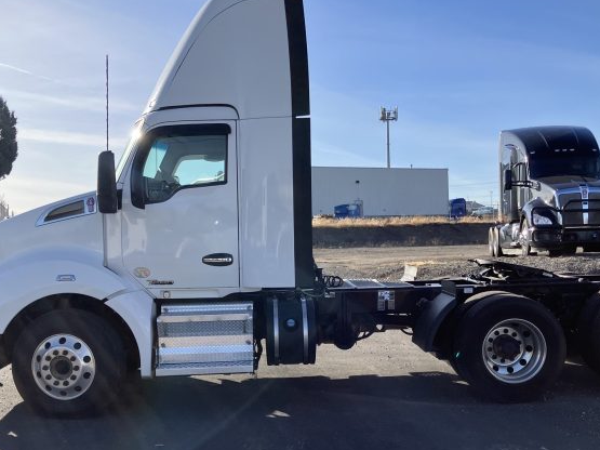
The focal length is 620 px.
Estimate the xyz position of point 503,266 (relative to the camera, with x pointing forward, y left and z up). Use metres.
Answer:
(7.57, -2.49, -0.51)

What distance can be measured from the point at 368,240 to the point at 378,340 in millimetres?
32135

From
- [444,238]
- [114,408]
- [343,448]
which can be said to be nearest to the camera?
[343,448]

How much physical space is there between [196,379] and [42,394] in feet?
6.59

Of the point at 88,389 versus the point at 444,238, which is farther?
the point at 444,238

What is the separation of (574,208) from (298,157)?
33.0 feet

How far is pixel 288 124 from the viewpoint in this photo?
6.10 m

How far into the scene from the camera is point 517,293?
21.4 feet

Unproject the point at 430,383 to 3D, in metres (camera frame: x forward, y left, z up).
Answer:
(6.83, -1.46, -1.77)

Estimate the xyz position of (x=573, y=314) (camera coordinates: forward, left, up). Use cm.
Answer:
(670, -299, -97)

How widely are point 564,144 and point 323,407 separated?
11572 millimetres

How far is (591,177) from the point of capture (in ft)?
48.1

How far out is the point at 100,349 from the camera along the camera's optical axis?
5.59m

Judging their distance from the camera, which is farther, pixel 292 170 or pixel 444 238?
pixel 444 238

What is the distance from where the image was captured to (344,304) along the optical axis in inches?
259

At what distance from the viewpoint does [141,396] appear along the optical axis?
6.41 meters

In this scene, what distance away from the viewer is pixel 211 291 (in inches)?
242

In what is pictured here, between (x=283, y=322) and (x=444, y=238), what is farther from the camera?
(x=444, y=238)

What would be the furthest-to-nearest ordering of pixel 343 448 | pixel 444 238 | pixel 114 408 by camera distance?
pixel 444 238 > pixel 114 408 > pixel 343 448

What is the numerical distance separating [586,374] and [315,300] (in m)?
3.46

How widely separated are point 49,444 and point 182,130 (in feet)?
9.97

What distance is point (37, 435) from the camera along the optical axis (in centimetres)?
523

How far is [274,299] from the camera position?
616cm
